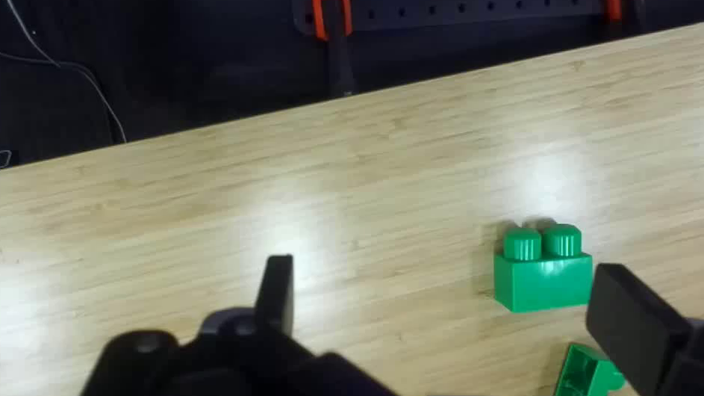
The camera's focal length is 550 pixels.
(1) Estimate the distance between the camera and pixel (616, 4).
Solution: I'd say 114.8 cm.
(2) If I drew a straight line from pixel (247, 13) to the green brick seen at (543, 283), how long would it be?
Solution: Estimated: 86.2 cm.
(3) Measured from the camera, is pixel (38, 323) farther than pixel (29, 107)? Write 1 for yes and 0 for no.
Solution: 0
(4) Estimate the distance between the camera and the green brick seen at (543, 283).
Solution: Approximately 40.7 cm.
